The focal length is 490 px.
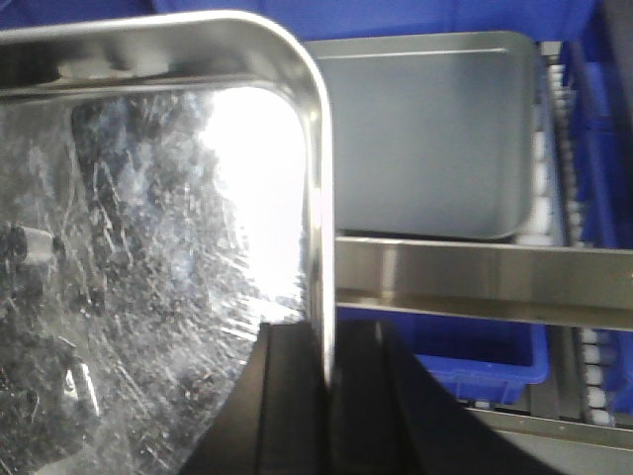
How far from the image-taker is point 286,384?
89mm

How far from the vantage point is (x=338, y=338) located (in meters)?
0.102

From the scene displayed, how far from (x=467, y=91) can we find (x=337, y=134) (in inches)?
4.92

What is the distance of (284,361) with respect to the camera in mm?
95

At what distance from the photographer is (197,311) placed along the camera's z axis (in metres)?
0.144

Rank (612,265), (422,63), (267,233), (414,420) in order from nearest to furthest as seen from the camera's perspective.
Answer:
1. (414,420)
2. (267,233)
3. (612,265)
4. (422,63)

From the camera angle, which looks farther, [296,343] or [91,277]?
[91,277]

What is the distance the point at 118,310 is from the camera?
0.493 ft

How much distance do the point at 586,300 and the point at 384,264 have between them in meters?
0.137

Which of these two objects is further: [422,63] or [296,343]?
[422,63]

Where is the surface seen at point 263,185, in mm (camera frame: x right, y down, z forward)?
(-15, -11, 143)

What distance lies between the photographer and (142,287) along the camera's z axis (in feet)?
0.483

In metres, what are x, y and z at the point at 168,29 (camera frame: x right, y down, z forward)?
(-0.045, -0.059, 0.151)

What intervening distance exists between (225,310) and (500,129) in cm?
34.2

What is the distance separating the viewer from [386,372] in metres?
0.091

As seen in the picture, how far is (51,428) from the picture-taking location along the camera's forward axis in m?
0.154

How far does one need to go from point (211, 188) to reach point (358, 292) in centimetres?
22.6

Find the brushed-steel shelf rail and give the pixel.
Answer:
[476, 279]
